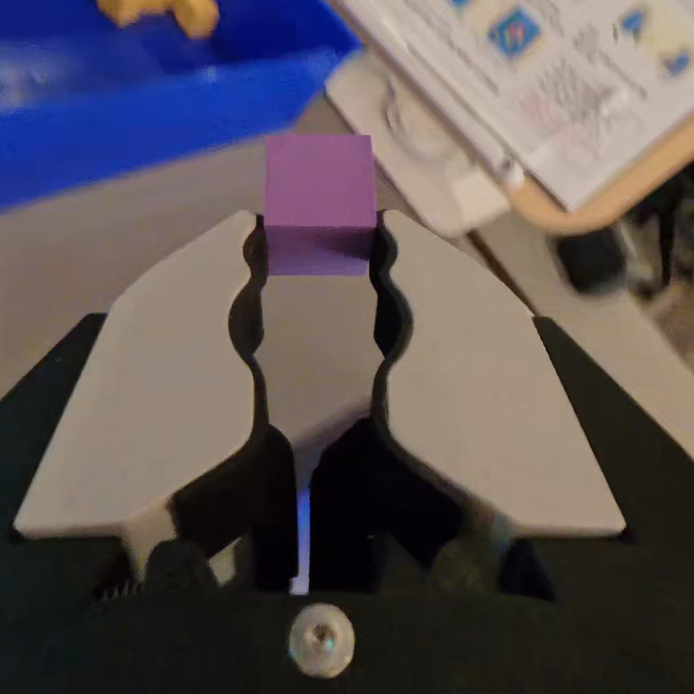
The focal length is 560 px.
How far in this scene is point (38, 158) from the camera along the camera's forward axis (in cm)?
27.8

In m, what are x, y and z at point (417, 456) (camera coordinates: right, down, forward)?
(0.009, 0.013, 0.075)

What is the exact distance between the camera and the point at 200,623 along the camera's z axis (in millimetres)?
55

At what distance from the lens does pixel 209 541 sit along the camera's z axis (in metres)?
0.08

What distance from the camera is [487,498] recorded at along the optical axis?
0.07 meters

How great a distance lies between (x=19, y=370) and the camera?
0.29 meters

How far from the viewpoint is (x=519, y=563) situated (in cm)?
6.9

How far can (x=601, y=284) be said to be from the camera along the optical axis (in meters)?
0.55

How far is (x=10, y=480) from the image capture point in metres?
0.07

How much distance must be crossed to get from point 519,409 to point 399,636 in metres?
0.04

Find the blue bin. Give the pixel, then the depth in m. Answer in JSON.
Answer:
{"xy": [59, 81], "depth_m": 0.362}

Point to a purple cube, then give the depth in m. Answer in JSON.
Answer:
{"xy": [318, 203], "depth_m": 0.119}

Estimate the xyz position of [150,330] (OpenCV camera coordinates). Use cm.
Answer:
(-3.2, -0.4, 9.0)
